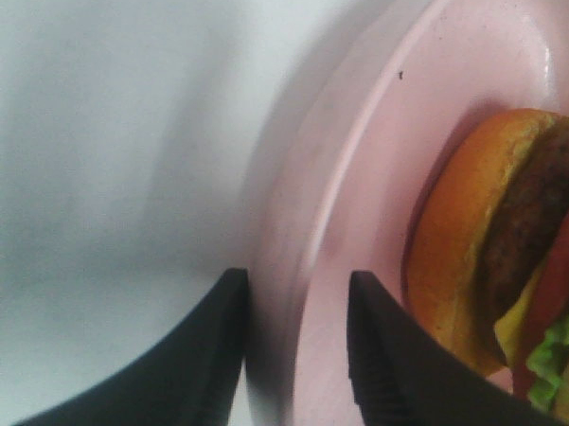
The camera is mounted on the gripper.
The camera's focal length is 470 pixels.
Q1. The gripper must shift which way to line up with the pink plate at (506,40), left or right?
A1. right

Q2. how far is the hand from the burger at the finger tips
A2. 2.4 inches

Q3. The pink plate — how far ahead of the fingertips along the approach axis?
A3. 2.9 inches

